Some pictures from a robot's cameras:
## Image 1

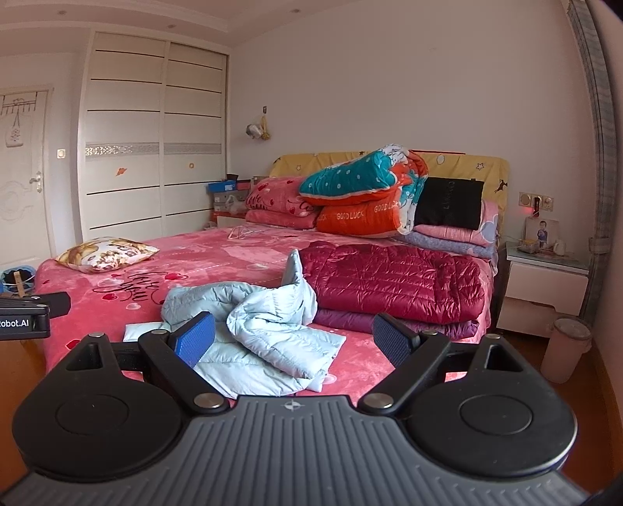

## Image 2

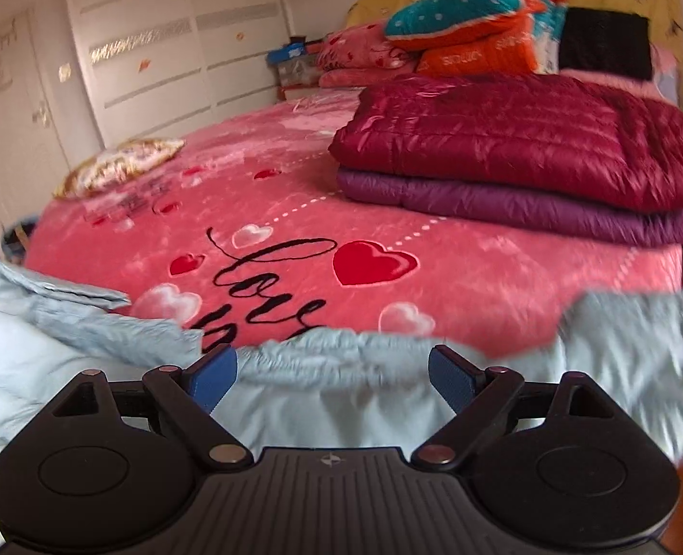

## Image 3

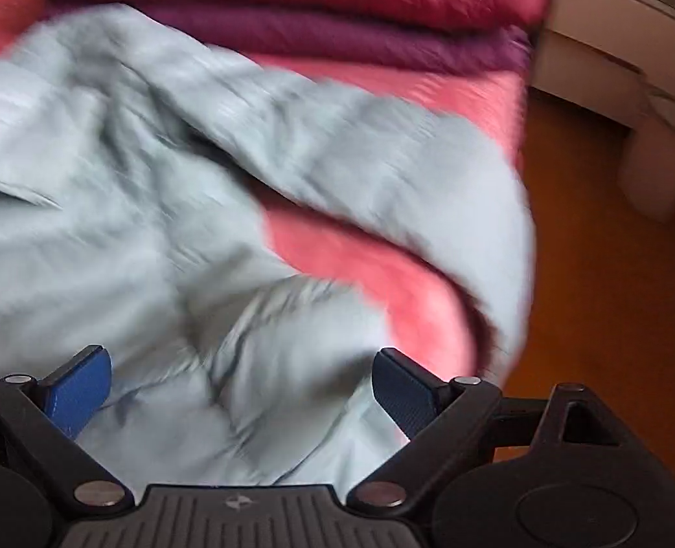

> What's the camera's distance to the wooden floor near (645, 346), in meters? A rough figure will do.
0.8
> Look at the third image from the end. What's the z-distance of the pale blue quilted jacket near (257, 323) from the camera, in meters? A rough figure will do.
0.5
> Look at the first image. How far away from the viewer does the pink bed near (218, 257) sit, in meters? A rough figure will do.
1.2
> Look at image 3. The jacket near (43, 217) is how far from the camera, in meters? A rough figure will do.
0.2
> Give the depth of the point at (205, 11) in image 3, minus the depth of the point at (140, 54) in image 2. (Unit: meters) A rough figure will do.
-1.4
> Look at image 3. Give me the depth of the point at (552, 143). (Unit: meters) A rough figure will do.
1.2
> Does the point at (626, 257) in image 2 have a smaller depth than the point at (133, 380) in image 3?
nope
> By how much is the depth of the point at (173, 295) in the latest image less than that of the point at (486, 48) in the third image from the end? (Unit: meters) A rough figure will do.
1.1
